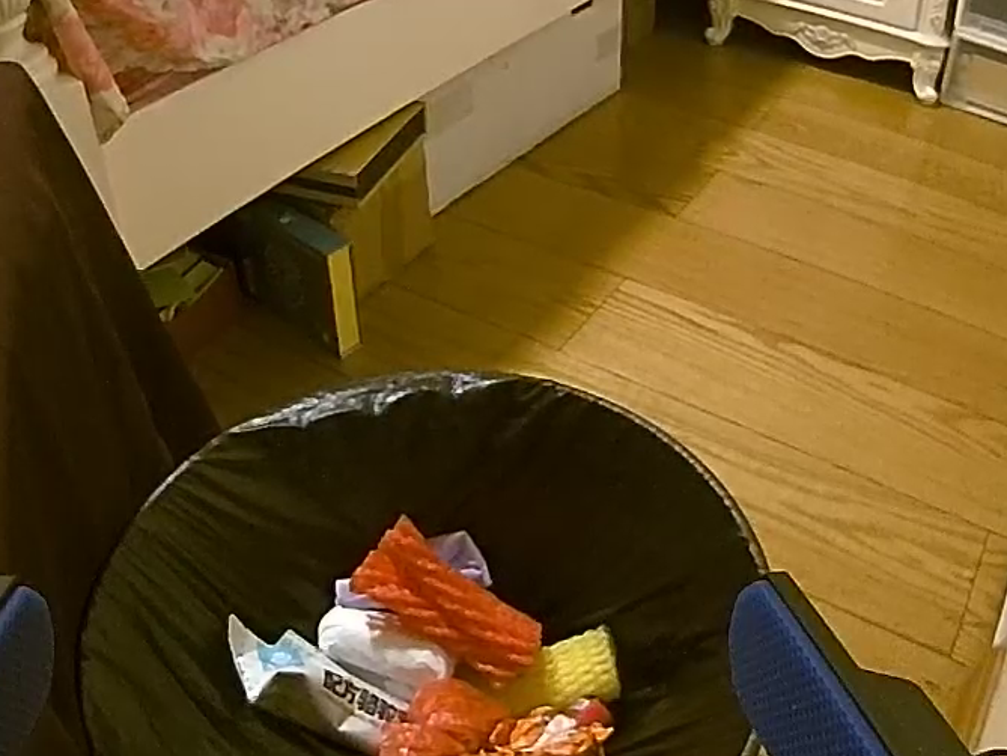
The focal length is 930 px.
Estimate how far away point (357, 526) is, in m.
0.436
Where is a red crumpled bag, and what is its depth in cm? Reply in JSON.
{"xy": [428, 749], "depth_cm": 34.3}
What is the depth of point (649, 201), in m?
1.401
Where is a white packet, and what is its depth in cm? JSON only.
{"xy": [312, 679], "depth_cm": 36.1}
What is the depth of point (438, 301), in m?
1.231
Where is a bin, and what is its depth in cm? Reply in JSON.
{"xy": [694, 482], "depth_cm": 37.0}
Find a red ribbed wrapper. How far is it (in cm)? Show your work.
Location: (444, 594)
Opposite edges: (373, 550), (524, 669)
Size in the image = sqrt((524 - 373)^2 + (669 - 550)^2) = 192 px
Actual size ≈ 8.5 cm
Distance = focal length * actual size / size in the image = 930 * 8.5 / 192 = 41.2 cm
